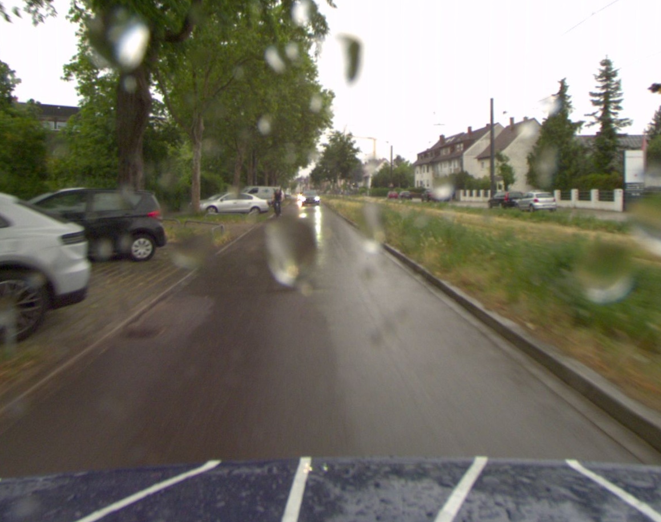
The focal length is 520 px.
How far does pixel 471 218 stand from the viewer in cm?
2853

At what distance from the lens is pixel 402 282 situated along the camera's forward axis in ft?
31.4

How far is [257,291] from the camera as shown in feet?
29.0

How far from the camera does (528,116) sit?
232 ft

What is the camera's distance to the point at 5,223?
5315 millimetres

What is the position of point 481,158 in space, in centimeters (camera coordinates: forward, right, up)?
(7484, 2151, 1498)

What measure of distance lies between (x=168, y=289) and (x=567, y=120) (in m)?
42.4

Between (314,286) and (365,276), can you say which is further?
(365,276)

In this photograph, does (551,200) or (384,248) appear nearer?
(384,248)

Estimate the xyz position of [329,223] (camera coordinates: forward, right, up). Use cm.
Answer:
(2472, -13, 181)

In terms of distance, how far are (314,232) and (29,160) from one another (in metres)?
10.3

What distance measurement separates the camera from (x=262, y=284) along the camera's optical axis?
9456 mm

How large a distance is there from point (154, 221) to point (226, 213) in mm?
18232

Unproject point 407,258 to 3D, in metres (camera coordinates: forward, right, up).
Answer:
(11.37, 1.62, 0.09)

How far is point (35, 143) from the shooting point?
1649 centimetres

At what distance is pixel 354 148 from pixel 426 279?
34079 millimetres

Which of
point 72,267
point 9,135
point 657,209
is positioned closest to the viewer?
point 72,267

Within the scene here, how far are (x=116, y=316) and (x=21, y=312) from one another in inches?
75.6

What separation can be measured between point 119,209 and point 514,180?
170 feet

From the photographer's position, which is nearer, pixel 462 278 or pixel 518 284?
pixel 518 284

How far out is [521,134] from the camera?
67233 millimetres

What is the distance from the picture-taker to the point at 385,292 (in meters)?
8.63

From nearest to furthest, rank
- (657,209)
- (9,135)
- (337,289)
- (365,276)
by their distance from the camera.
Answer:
(337,289) < (365,276) < (9,135) < (657,209)
